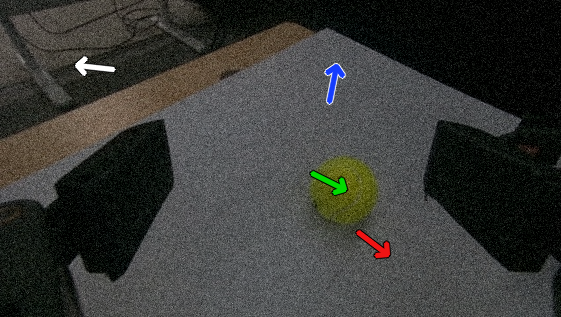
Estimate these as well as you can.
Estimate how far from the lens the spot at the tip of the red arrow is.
That's 11.3 inches.
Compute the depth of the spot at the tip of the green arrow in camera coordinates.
The spot at the tip of the green arrow sits about 10.2 inches away.
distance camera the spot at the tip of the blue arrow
I'd estimate 20.2 inches.
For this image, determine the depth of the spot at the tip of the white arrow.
It's roughly 62.0 inches from the lens.
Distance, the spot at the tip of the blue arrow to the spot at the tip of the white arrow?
approx 65.2 inches
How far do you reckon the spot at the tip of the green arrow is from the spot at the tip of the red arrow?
approx 3.4 inches
